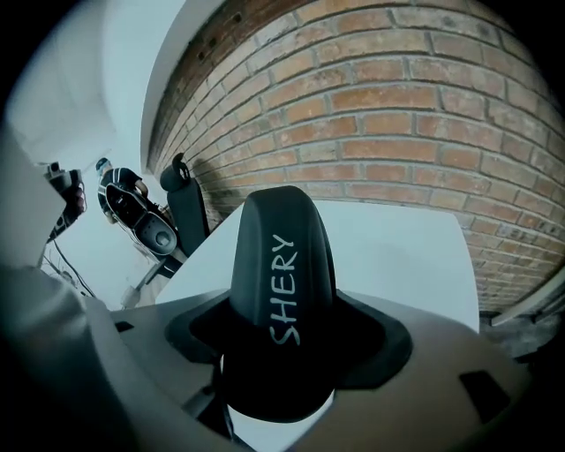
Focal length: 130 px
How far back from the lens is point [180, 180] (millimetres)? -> 552 millimetres
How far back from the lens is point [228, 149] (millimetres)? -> 496 millimetres
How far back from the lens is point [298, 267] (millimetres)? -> 87 millimetres
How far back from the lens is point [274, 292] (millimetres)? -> 80 millimetres
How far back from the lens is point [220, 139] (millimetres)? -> 475 millimetres
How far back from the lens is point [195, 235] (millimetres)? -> 664 millimetres
